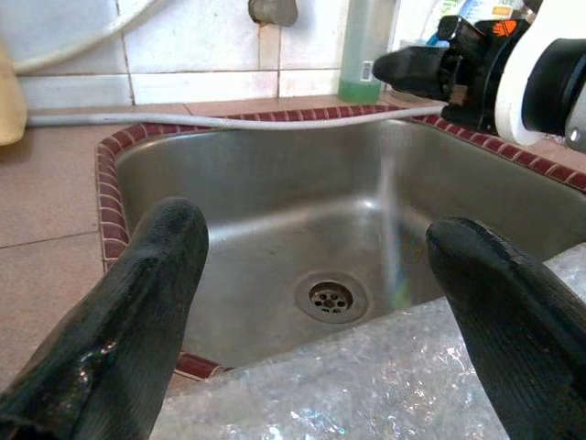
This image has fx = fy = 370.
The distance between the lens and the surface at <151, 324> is 68 mm.
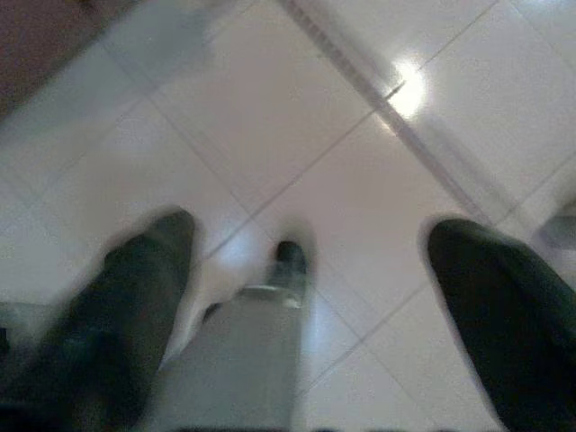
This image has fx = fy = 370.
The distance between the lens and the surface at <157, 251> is 75 mm.
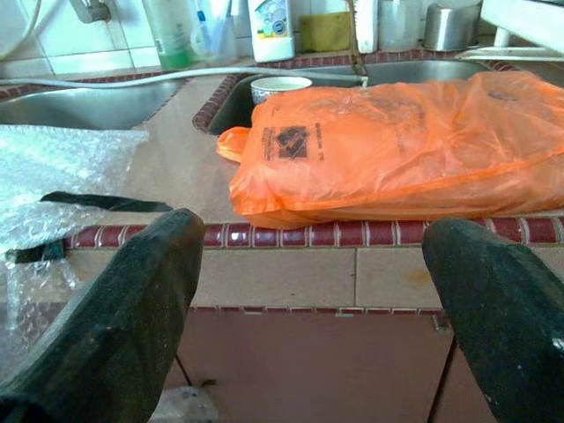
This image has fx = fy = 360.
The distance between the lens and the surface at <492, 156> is 225 mm.
